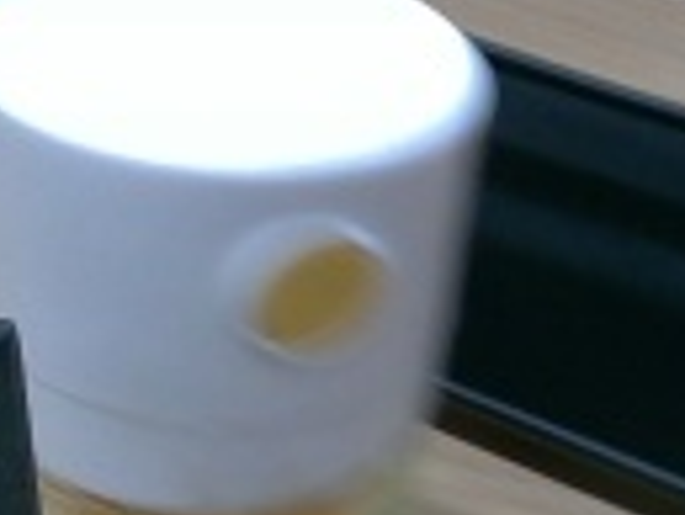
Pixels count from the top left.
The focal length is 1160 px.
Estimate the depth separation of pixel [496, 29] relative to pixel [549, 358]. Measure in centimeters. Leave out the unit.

19.8

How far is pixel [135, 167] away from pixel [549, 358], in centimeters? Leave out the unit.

15.1

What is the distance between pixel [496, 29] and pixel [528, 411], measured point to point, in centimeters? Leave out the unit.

24.7

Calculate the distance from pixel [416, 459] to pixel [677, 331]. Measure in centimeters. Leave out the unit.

7.1

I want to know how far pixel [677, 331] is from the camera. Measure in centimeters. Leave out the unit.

25.6

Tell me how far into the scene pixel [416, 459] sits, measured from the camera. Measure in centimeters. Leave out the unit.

22.9

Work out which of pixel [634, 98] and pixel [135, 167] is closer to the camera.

pixel [135, 167]

